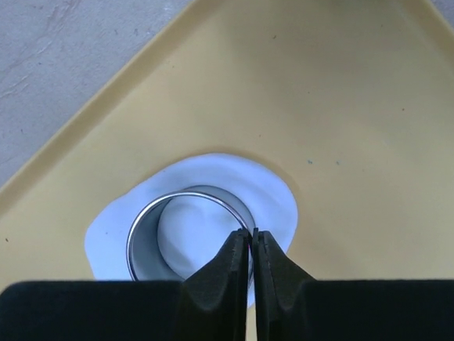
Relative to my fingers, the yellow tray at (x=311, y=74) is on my right.
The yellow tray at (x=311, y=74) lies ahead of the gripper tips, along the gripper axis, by 7 cm.
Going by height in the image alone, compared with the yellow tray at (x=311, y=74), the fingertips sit lower.
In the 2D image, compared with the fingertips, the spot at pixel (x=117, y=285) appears lower.
